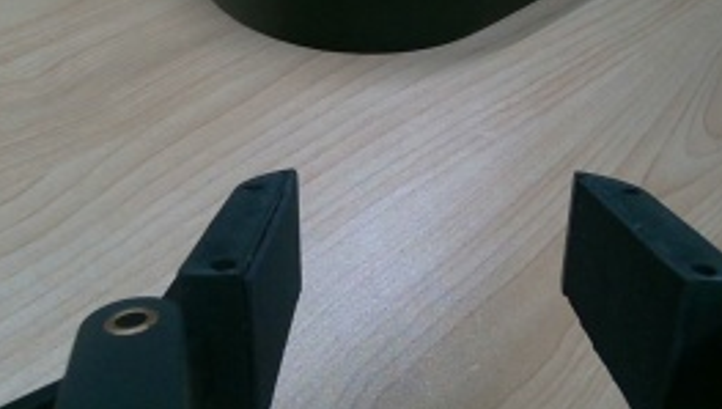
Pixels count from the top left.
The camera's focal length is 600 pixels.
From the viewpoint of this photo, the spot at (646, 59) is 23.4 centimeters away.
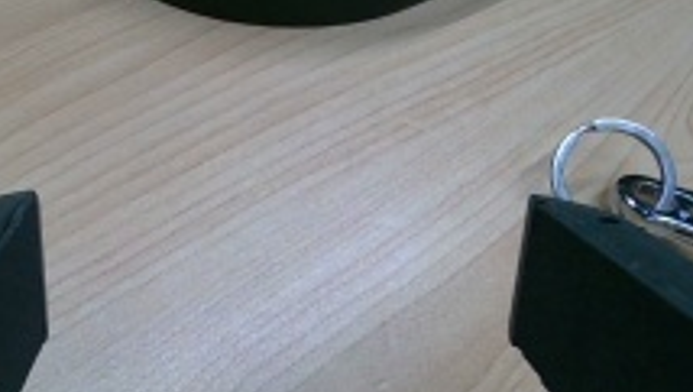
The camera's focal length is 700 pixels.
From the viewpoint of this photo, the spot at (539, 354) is 10.1 centimeters away.
